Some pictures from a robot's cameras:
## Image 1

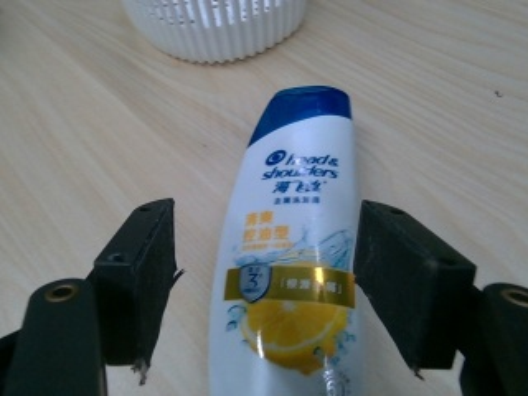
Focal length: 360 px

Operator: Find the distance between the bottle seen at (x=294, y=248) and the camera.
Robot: About 142 mm
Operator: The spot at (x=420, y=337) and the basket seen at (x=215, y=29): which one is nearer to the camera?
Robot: The spot at (x=420, y=337)
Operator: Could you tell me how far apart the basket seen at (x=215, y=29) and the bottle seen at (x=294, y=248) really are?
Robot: About 153 mm
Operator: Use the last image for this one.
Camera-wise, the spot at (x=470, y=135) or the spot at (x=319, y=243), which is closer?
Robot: The spot at (x=319, y=243)
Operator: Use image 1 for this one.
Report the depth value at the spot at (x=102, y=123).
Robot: About 230 mm
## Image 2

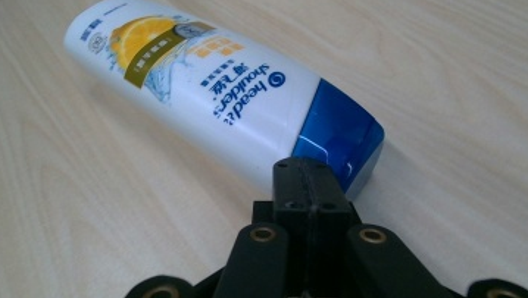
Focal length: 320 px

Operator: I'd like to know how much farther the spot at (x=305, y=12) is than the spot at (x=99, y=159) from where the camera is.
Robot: About 30 mm
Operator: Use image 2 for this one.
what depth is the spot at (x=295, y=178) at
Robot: About 88 mm
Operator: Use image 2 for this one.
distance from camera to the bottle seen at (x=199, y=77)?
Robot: About 132 mm
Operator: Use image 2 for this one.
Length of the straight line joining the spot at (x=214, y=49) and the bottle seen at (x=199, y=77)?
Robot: About 15 mm
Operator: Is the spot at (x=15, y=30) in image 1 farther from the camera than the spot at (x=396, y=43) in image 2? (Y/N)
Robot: Y
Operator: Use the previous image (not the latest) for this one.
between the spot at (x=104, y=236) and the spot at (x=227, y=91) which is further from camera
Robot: The spot at (x=227, y=91)
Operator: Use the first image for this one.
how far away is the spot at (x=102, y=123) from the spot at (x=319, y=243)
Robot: About 170 mm
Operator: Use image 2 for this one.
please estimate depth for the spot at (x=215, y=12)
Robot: About 210 mm
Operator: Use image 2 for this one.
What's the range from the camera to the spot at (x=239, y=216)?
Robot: About 138 mm
